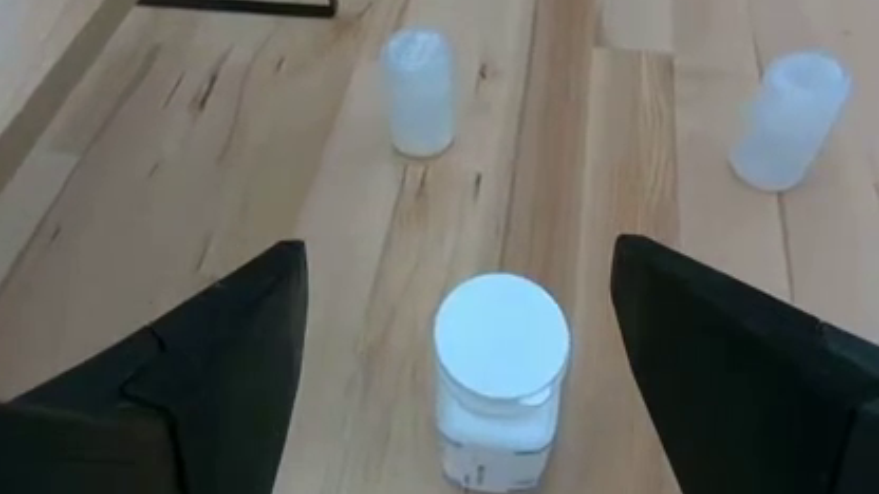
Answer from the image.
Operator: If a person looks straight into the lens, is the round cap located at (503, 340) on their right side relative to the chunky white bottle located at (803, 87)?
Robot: yes
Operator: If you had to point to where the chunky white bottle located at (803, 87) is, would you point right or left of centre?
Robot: right
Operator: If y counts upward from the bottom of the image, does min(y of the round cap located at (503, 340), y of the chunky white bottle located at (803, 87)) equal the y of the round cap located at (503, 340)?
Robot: yes
